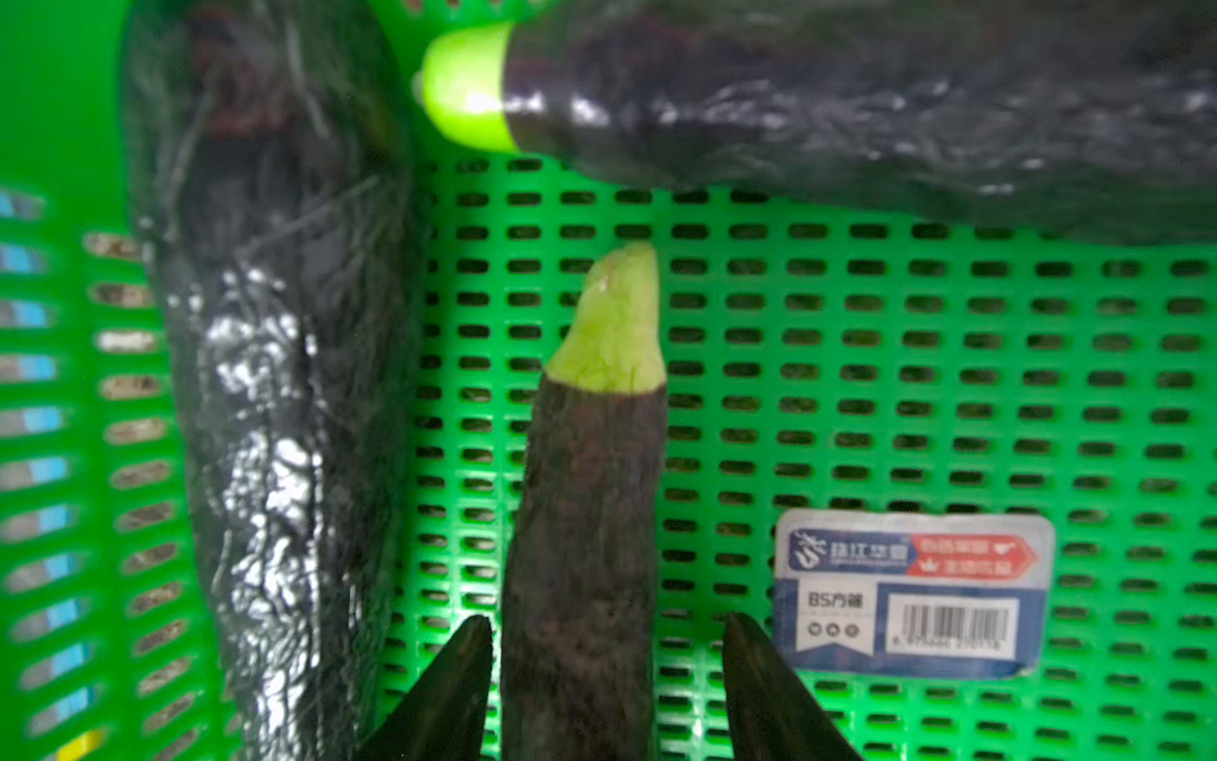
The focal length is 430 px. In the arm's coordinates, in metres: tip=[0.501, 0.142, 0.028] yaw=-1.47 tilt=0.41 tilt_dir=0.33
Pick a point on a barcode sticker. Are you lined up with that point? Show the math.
Barcode sticker: at (911, 594)
Spot straight below the gripper: (605, 634)
Offset right in the image ≈ 0.066 m
Offset up in the image ≈ 0.009 m
Image right, in the arm's axes = (cos(yaw), sin(yaw)) = (cos(-1.47), sin(-1.47)) = (0.101, -0.995)
Image up, in the arm's axes = (-sin(yaw), cos(yaw)) = (0.995, 0.101)
Move = offset right × image right + offset up × image up = 0.066 × (0.101, -0.995) + 0.009 × (0.995, 0.101) = (0.016, -0.065) m
New position = tip + move = (0.501, 0.142) + (0.016, -0.065) = (0.517, 0.077) m
Length of the move = √(0.016² + (-0.065)²) = 0.067 m
Lined up (within 0.02 m)? 0.067 ≥ 0.02, so no
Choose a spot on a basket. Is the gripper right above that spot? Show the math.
Basket: at (857, 394)
Spot straight below the gripper: (605, 634)
Offset right in the image ≈ 0.052 m
Offset up in the image ≈ 0.050 m
Image right, in the arm's axes = (cos(yaw), sin(yaw)) = (cos(-1.47), sin(-1.47)) = (0.101, -0.995)
Image up, in the arm's axes = (-sin(yaw), cos(yaw)) = (0.995, 0.101)
Move = offset right × image right + offset up × image up = 0.052 × (0.101, -0.995) + 0.050 × (0.995, 0.101) = (0.055, -0.047) m
New position = tip + move = (0.501, 0.142) + (0.055, -0.047) = (0.556, 0.095) m
Length of the move = √(0.055² + (-0.047)²) = 0.072 m
Lined up (within 0.02 m)? 0.072 ≥ 0.02, so no
